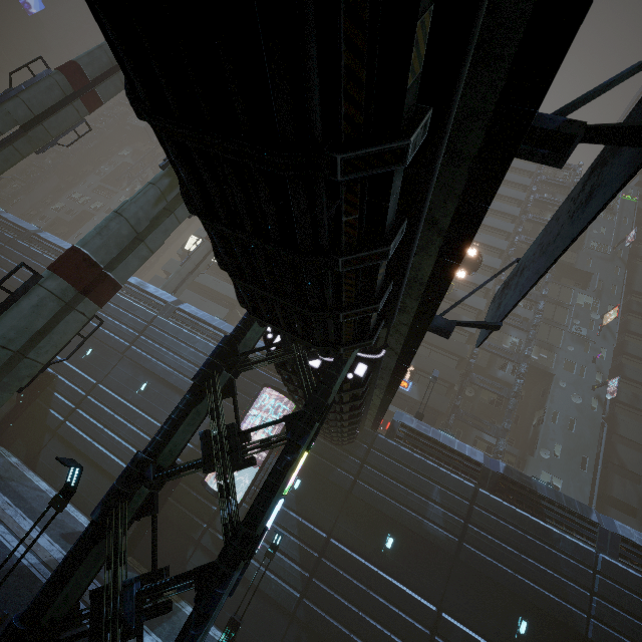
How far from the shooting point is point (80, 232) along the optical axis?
163 feet

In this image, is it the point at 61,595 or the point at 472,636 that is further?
the point at 472,636

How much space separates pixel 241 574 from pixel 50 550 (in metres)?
13.7

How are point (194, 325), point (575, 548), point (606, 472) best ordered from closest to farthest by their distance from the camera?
point (575, 548) → point (194, 325) → point (606, 472)

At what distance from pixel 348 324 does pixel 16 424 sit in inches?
1050

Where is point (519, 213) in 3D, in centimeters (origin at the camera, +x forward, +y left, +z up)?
(3962, -2446, 1331)

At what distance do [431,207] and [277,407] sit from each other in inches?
698

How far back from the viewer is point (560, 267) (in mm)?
39844

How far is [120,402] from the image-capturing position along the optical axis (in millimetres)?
21203

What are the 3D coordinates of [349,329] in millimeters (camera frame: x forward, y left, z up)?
(5742, -511, -153)

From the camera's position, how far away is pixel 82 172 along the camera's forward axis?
186 feet

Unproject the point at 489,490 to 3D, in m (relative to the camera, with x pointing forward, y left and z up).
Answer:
(17.88, -9.36, -9.41)

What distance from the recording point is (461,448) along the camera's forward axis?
19.2 m

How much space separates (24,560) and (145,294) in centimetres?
1782

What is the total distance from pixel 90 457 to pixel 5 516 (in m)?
5.33

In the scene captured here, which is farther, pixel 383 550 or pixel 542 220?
pixel 542 220

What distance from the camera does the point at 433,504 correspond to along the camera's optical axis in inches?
686

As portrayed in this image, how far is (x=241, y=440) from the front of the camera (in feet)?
25.0

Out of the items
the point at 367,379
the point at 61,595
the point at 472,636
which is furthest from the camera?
the point at 472,636

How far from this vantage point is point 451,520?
55.7 ft

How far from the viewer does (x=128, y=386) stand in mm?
21938

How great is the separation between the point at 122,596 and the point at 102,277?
985cm

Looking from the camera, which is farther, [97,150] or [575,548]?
[97,150]
